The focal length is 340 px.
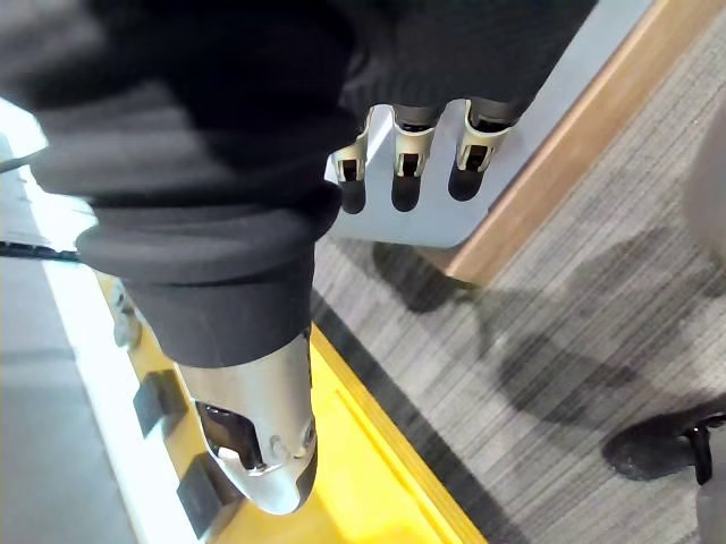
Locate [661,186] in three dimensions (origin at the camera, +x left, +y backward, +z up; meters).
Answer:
(-0.433, -0.485, 0.141)

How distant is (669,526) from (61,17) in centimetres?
72.5

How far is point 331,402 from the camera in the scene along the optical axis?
52.5 cm

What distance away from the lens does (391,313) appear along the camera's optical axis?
71.9 centimetres

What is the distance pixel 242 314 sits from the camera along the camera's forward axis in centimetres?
5.7

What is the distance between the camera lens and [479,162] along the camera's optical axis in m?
0.142

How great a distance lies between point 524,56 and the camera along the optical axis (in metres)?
0.065

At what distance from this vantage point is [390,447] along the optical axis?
1.514 feet

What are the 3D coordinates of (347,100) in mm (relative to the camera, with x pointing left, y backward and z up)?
(2, -67, 36)

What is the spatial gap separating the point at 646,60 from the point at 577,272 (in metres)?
0.280

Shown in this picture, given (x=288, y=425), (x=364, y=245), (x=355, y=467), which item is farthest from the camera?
(x=364, y=245)

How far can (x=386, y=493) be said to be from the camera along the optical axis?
1.489 feet

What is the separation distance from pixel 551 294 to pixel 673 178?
222mm

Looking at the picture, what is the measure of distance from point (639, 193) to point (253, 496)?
0.633 meters

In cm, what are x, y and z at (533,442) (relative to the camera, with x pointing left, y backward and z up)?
(-29.0, -56.2, -25.6)

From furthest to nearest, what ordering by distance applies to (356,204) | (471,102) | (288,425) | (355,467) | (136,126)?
1. (355,467)
2. (356,204)
3. (471,102)
4. (288,425)
5. (136,126)

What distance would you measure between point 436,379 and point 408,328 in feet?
0.362

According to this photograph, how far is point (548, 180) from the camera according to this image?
0.452 meters

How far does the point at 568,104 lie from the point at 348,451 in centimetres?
51.2

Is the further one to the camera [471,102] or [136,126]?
[471,102]

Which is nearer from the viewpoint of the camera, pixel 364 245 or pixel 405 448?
pixel 405 448

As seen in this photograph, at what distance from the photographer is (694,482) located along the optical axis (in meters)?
0.447

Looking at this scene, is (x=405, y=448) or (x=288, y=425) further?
(x=405, y=448)
